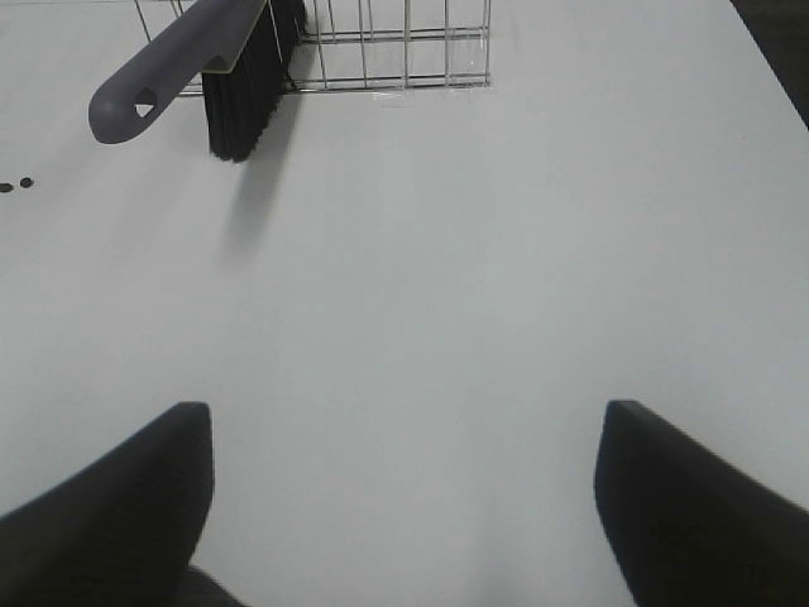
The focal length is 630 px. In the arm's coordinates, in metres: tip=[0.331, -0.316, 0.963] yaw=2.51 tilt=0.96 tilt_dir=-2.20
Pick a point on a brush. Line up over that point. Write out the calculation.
Brush: pixel (190, 63)
Where the gripper would land: below the picture
Error right in the picture ≈ -0.130 m
Error up in the picture ≈ 0.300 m
Picture right, in the arm's axes = (cos(yaw), sin(yaw)) = (cos(2.51), sin(2.51)) = (-0.807, 0.590)
Picture up, in the arm's axes = (-sin(yaw), cos(yaw)) = (-0.590, -0.807)
Move = error right × picture right + error up × picture up = -0.130 × (-0.807, 0.590) + 0.300 × (-0.590, -0.807) = (-0.072, -0.319) m
New position = tip + move = (0.331, -0.316) + (-0.072, -0.319) = (0.259, -0.635) m
Distance to move = √((-0.072)² + (-0.319)²) = 0.327 m
Lined up already (within 0.02 m)? 0.327 ≥ 0.02, so no
